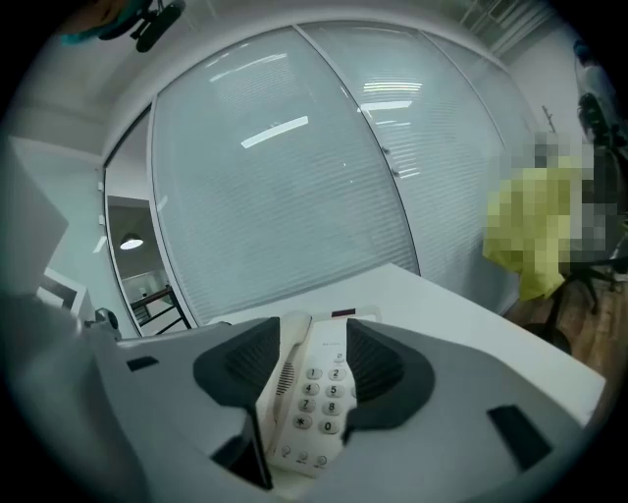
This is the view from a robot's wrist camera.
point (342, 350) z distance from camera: 16.3 cm.
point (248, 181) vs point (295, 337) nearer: Point (295, 337).
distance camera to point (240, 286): 57.1 cm.
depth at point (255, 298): 57.5 cm.
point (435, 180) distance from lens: 49.5 cm.
